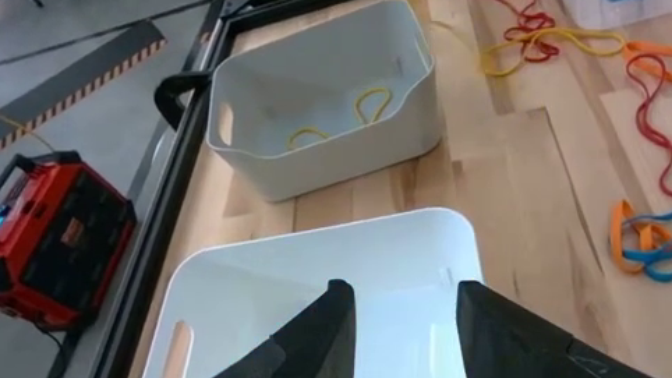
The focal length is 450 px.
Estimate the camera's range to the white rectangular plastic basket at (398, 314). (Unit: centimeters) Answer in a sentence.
The range from the camera to the white rectangular plastic basket at (398, 314) is 31.6 cm.
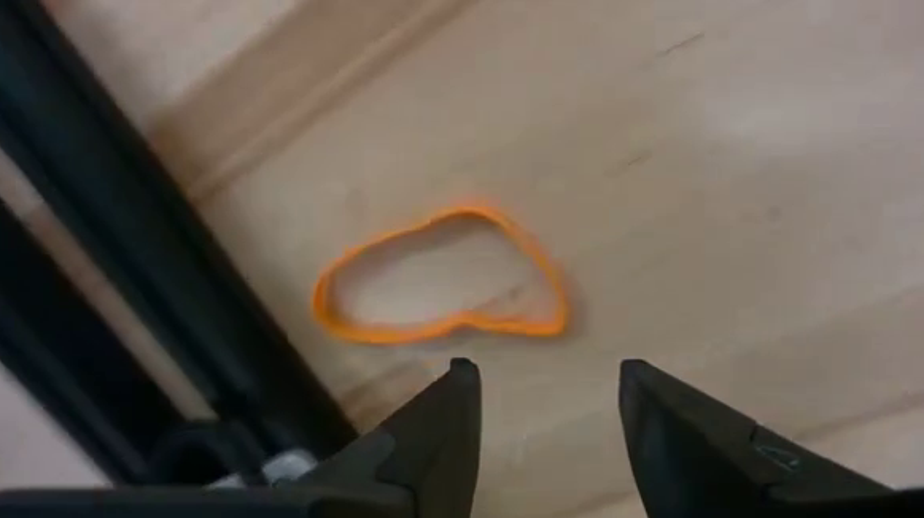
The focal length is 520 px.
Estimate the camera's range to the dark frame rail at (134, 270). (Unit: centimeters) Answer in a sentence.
The range from the camera to the dark frame rail at (134, 270) is 13.4 cm.
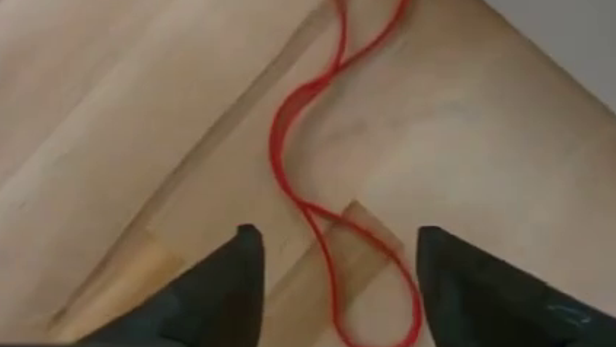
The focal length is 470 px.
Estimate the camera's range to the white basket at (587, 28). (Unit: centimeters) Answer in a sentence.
The range from the camera to the white basket at (587, 28) is 12.5 cm.
